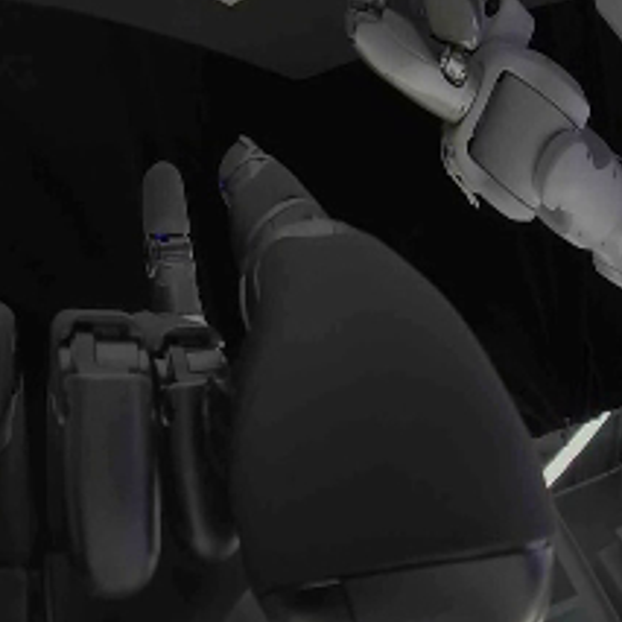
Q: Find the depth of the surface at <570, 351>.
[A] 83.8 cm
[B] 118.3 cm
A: [B]
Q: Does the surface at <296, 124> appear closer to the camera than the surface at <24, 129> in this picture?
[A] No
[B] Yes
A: [A]
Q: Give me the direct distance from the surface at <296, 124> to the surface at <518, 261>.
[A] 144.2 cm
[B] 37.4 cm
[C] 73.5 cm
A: [C]
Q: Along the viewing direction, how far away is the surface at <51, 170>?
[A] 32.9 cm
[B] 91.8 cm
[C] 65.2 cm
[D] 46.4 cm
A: [C]
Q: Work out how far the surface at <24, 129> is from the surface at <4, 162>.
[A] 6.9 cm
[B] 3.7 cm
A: [A]
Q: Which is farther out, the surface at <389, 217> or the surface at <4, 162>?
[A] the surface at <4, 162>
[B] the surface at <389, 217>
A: [B]
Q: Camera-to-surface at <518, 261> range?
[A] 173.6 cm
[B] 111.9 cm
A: [B]
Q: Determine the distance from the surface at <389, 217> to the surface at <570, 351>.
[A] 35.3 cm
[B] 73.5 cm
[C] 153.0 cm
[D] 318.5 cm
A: [B]
